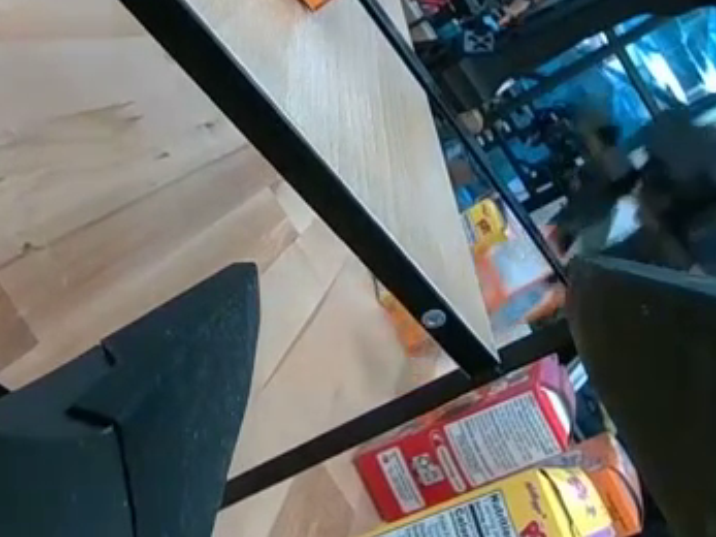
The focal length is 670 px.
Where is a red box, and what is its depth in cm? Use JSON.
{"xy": [500, 428], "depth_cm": 36.9}
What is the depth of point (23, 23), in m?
0.348
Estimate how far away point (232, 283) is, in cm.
9.7
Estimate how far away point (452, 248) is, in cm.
24.9
